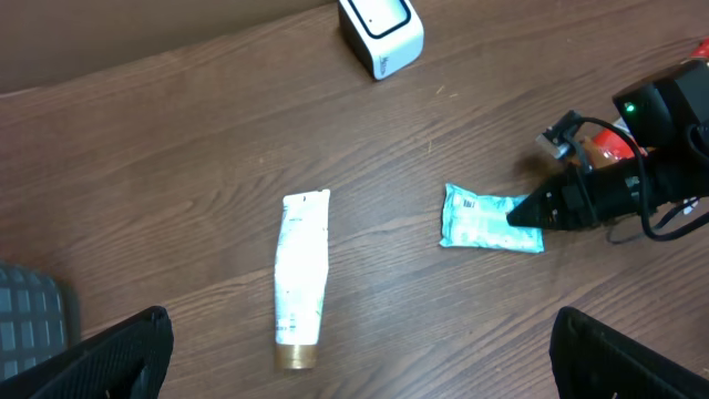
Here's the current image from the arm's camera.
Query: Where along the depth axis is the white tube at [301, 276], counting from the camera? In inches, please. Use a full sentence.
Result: The distance between the lens and the white tube at [301, 276] is 17.3 inches.
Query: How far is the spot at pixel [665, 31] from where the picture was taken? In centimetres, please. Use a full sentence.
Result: The spot at pixel [665, 31] is at a depth of 57.5 centimetres.
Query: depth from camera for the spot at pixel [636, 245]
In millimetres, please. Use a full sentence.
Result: The spot at pixel [636, 245] has a depth from the camera of 478 millimetres.
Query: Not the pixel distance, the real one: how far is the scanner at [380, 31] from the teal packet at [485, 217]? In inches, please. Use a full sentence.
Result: Taking depth into account, the scanner at [380, 31] and the teal packet at [485, 217] are 11.5 inches apart.
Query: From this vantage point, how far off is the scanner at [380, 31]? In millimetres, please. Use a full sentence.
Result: The estimated depth of the scanner at [380, 31] from the camera is 497 millimetres.
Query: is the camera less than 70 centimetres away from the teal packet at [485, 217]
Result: yes
